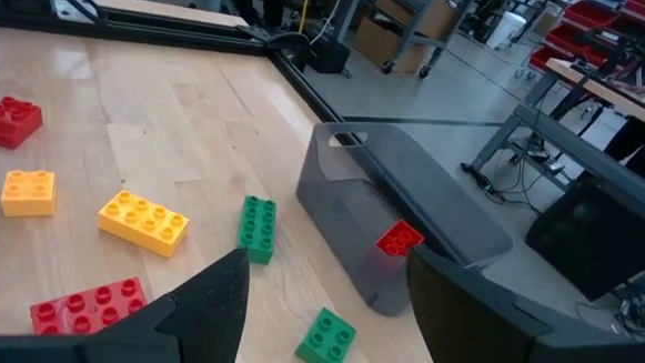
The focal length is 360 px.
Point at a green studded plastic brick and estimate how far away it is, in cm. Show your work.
Location: (323, 349)
Opposite edges: (309, 331), (345, 355)
Apparent span = sqrt((345 - 309)^2 + (355 - 331)^2) = 43 px
Physical span ≈ 3.0 cm
Distance = focal length * physical span / apparent span = 360 * 3.0 / 43 = 25.1 cm
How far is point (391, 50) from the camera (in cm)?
341.5
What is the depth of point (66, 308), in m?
0.22
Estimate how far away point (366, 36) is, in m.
3.51
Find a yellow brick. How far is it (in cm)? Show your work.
Location: (138, 220)
Opposite edges: (105, 206), (181, 239)
Apparent span = sqrt((181 - 105)^2 + (239 - 206)^2) = 83 px
Physical span ≈ 6.6 cm
Distance = focal length * physical span / apparent span = 360 * 6.6 / 83 = 28.6 cm
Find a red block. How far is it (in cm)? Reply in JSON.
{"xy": [76, 314], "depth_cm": 22.3}
